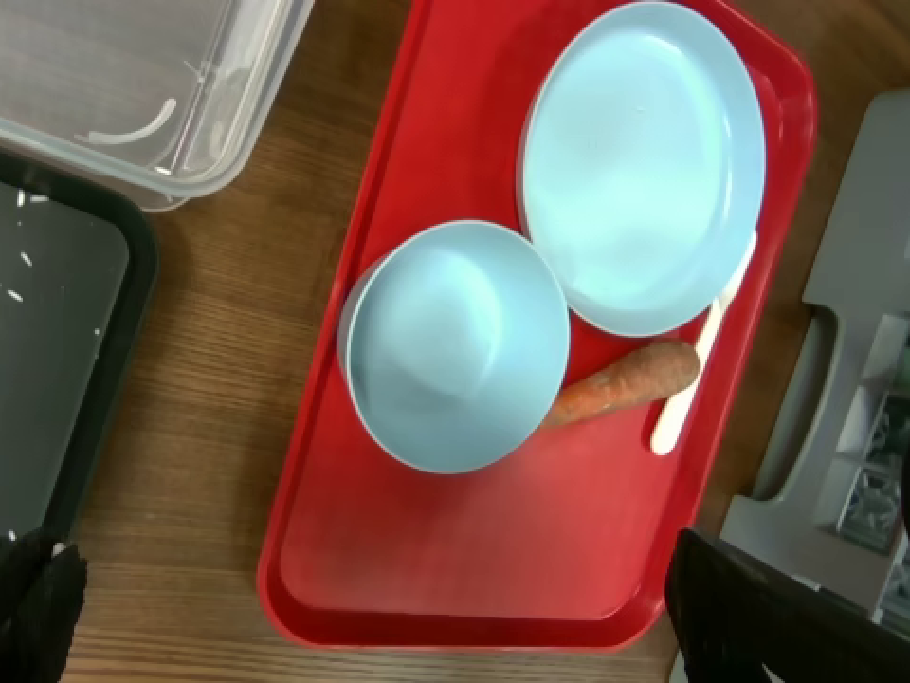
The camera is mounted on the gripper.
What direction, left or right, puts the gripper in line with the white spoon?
right
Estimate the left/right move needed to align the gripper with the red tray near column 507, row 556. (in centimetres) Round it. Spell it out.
right eight centimetres
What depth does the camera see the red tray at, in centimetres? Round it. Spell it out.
thirty-eight centimetres
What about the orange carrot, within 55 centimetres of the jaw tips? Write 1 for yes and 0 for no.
1
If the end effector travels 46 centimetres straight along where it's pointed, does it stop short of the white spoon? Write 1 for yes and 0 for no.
0
